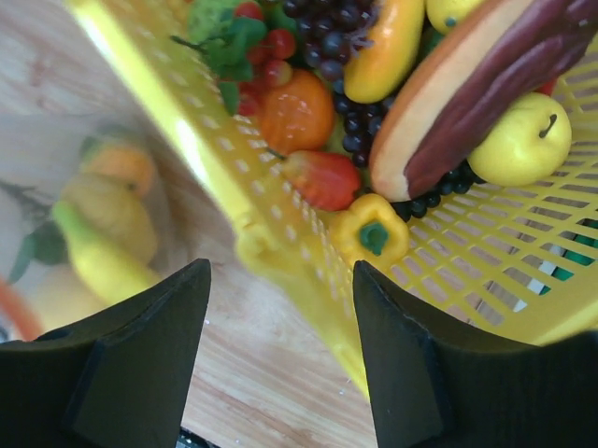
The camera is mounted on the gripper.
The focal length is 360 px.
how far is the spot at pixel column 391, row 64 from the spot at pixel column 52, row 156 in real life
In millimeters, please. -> About 370 millimeters.
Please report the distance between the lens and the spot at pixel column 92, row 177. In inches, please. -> Roughly 11.3 inches from the viewpoint.
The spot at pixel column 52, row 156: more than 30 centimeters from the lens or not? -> yes
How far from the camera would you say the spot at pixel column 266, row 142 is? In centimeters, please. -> 35.7 centimeters from the camera.
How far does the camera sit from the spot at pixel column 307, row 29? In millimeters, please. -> Maybe 286 millimeters.
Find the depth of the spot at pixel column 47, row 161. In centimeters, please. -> Roughly 40.3 centimeters.
